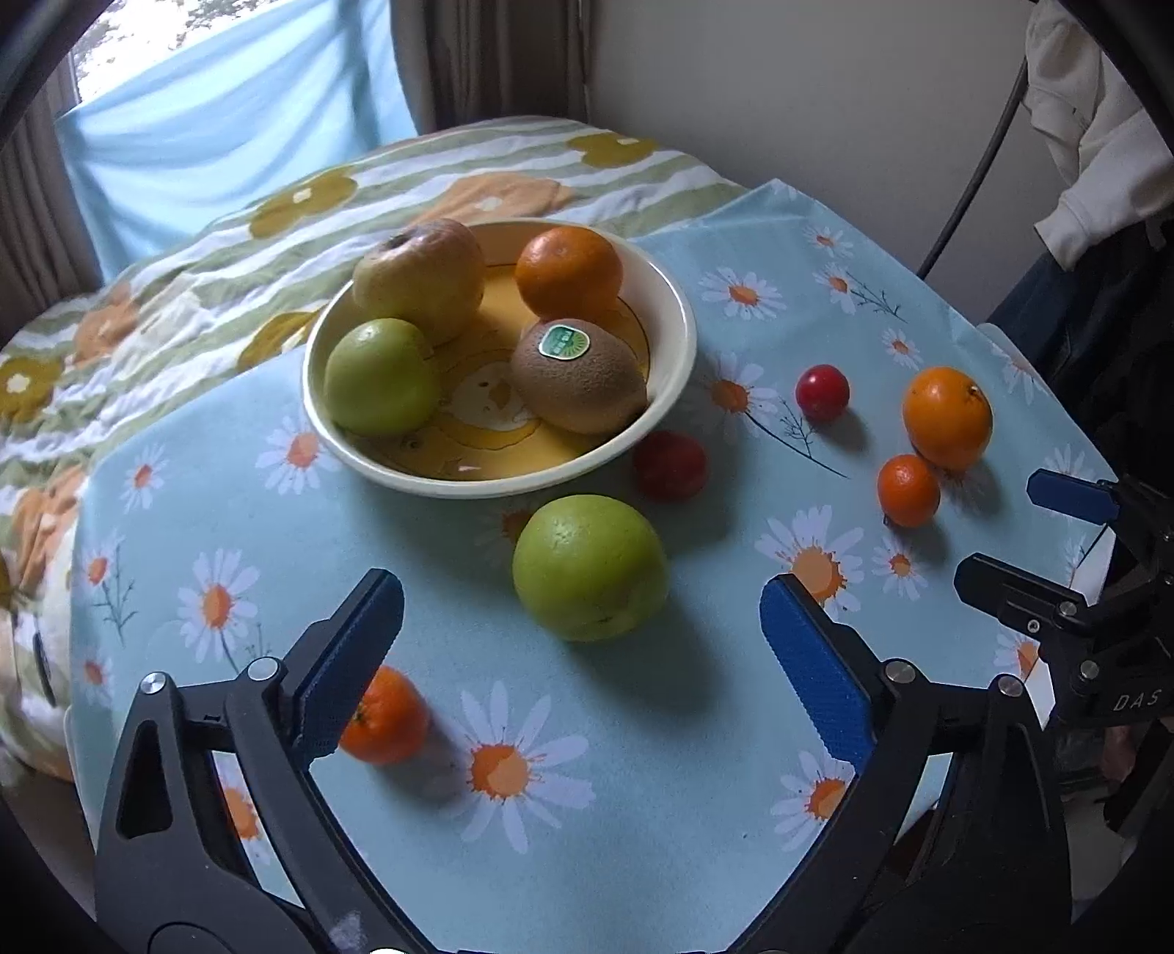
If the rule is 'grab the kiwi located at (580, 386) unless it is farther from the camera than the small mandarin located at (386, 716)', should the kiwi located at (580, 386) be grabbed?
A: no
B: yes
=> A
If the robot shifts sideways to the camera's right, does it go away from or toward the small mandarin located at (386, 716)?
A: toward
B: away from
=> B
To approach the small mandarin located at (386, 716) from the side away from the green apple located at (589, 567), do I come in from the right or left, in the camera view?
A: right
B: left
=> B
